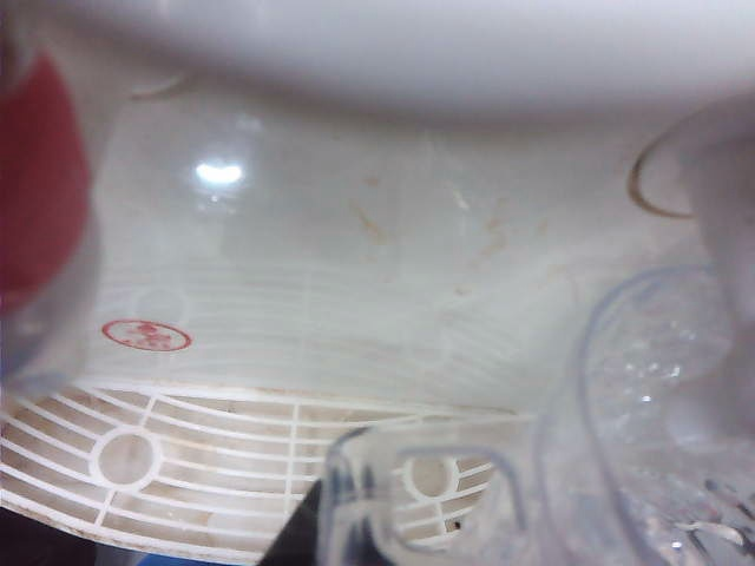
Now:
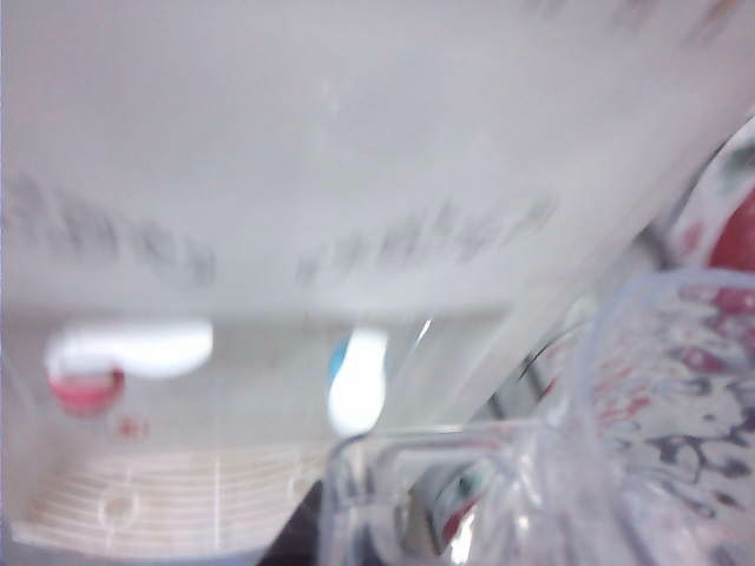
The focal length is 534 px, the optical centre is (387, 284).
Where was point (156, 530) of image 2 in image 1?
[183, 498]
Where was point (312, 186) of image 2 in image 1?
out of view
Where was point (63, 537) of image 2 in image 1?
[29, 488]
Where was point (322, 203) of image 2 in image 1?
out of view
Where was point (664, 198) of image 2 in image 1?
out of view
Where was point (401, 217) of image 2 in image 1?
out of view
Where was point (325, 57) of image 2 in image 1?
out of view
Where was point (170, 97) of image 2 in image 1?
out of view
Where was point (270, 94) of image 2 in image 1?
out of view
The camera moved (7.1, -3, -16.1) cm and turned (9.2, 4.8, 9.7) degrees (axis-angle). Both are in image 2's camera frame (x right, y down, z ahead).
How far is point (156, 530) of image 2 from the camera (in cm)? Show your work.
Match in image 1: (183, 498)
Lens distortion: small
With the camera's turn undone = (183, 498) rotated by (-9.2, -4.8, -9.7) degrees = (161, 656)
Shift in y = 656 - 530 = 126 px
Pixels from centre = 656 - 284 = 372 px
Depth = (focal length * move down - pixels from centre * move ahead) / shift = (534 * (-3) - 372 * (-16.1)) / 126 = (-1602 - (-5989.2)) / 126 = 4387.2 / 126 = 34.8 cm
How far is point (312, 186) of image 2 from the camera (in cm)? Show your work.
Match in image 1: out of view, so can't triangulate
Depth ~ 14.8 cm
